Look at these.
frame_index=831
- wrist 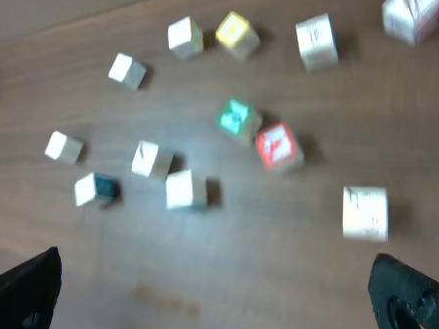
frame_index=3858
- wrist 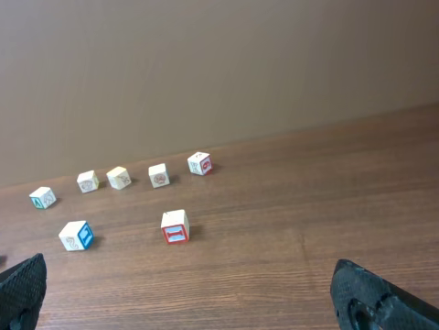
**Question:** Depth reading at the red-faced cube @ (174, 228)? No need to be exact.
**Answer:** Around 38 centimetres.

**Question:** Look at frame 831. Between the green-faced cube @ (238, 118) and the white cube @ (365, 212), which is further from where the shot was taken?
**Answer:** The green-faced cube.

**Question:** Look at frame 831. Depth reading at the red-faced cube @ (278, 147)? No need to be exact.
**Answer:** Around 28 centimetres.

